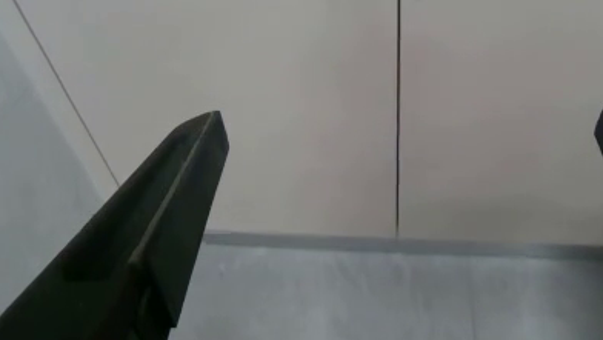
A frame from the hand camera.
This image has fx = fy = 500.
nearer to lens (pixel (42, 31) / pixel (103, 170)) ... pixel (42, 31)
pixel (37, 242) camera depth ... 64.5 cm
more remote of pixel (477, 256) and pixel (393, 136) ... pixel (477, 256)
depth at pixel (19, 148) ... 61.0 cm
